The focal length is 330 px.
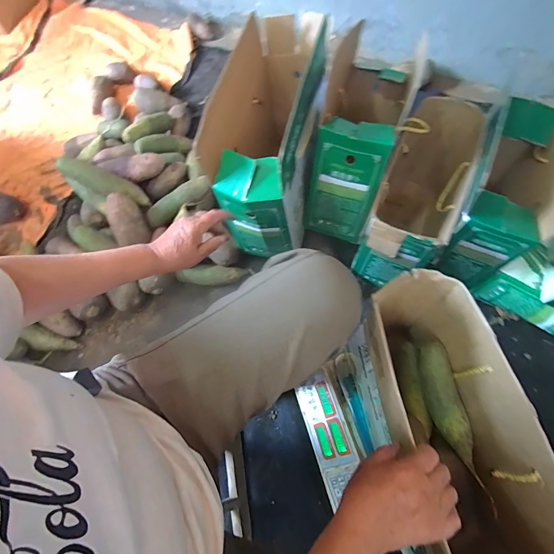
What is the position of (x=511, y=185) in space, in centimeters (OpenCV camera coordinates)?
(51.8, -20.1, 73.0)

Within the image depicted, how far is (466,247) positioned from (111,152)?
2.947 ft

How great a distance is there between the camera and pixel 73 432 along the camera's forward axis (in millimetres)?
235

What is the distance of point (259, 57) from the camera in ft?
2.079

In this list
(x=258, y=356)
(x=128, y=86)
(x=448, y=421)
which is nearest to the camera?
(x=258, y=356)

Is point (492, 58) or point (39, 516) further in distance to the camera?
point (492, 58)

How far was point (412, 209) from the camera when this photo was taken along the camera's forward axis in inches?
35.90

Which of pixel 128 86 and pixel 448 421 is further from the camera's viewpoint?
pixel 128 86

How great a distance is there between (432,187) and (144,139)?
78.5 centimetres

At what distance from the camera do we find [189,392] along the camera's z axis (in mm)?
375

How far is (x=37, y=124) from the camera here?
3.609 ft

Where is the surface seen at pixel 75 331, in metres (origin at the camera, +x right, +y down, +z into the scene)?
(-0.478, 0.129, 0.785)

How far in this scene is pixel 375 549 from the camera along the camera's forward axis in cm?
32.6

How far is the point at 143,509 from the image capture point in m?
0.260

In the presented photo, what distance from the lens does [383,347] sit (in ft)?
1.396

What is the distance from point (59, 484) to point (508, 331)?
0.870 meters

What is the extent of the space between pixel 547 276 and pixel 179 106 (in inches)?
42.37

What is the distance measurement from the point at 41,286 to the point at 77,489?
239 mm

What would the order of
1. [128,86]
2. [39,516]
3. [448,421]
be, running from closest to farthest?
[39,516] < [448,421] < [128,86]

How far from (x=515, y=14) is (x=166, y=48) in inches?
44.15

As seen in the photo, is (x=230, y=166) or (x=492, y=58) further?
(x=492, y=58)

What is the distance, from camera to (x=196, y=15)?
1.232 meters

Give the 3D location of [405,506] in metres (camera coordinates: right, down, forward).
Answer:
(0.128, 0.230, 0.331)
